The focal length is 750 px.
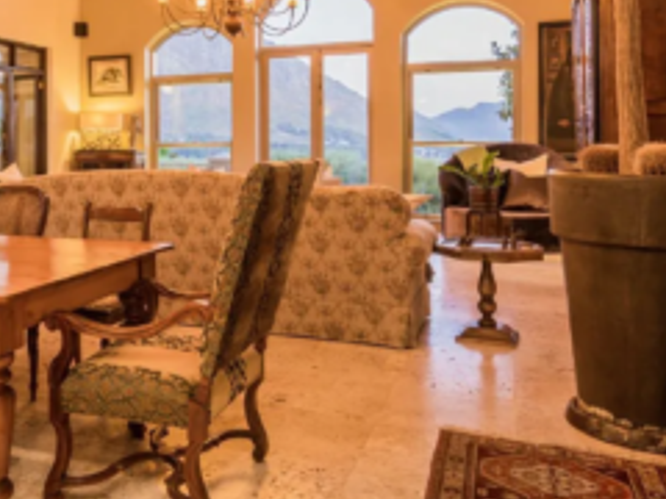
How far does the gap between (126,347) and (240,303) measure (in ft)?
1.69

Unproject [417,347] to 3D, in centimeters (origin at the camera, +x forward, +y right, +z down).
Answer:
(410, 39, 48)

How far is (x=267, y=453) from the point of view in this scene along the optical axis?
2.63m

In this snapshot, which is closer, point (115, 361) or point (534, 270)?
point (115, 361)

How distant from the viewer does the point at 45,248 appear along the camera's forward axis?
2587 millimetres

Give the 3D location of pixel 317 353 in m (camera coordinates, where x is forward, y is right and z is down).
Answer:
(3.91, -0.11, 0.51)

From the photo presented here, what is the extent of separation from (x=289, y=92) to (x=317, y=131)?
1.95ft

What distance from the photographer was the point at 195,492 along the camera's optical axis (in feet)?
6.75

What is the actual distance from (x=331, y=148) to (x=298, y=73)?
1008 millimetres

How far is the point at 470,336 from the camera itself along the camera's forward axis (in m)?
4.30

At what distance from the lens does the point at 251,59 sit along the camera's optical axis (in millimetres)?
9089

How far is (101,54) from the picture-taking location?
9407mm

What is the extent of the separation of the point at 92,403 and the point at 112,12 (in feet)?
27.5

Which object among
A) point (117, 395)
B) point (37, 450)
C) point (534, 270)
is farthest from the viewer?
point (534, 270)

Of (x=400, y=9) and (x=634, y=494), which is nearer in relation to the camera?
(x=634, y=494)

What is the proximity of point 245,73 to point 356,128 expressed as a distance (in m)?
1.54

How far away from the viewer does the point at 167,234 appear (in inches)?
165

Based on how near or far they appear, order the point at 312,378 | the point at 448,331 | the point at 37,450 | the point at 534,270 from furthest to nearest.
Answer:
the point at 534,270
the point at 448,331
the point at 312,378
the point at 37,450

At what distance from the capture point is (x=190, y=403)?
202 cm

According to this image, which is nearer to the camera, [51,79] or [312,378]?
[312,378]

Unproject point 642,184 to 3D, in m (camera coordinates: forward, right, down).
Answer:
(2.62, 0.94, -0.23)

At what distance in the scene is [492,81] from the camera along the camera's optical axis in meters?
8.60

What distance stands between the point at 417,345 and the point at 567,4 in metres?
5.39
